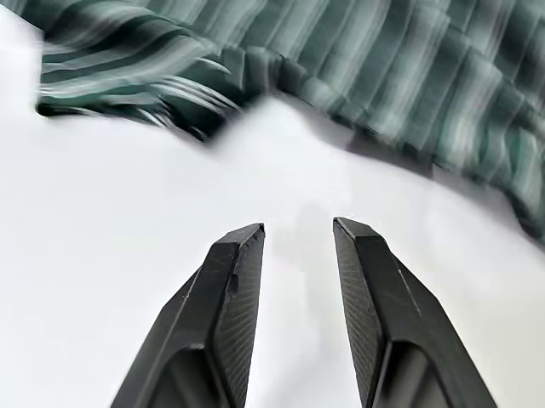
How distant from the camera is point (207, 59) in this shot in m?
0.191

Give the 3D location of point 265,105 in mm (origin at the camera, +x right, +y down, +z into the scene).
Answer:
(-12, -87, 199)

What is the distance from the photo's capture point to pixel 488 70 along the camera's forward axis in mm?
183

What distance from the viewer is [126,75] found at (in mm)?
194

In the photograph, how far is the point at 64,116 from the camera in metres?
0.190

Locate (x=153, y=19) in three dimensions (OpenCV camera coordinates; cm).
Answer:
(-9.5, -14.8, 19.1)

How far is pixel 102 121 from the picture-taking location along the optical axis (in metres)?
0.190

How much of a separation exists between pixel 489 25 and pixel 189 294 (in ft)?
0.872

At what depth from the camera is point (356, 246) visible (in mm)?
71

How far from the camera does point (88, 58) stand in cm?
19.9

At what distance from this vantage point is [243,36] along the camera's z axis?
0.649 feet

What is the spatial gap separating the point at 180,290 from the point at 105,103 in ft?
0.638

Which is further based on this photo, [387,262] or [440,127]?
[440,127]

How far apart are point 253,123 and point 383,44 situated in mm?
113

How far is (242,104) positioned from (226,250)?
0.156 m

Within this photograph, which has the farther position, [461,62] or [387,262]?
[461,62]

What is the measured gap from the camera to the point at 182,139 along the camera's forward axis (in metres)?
0.190

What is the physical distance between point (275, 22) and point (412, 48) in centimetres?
10.5

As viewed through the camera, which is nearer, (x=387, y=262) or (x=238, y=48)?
(x=387, y=262)

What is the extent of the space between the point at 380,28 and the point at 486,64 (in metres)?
0.081

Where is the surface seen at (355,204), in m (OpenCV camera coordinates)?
(0.053, -0.010, 0.184)
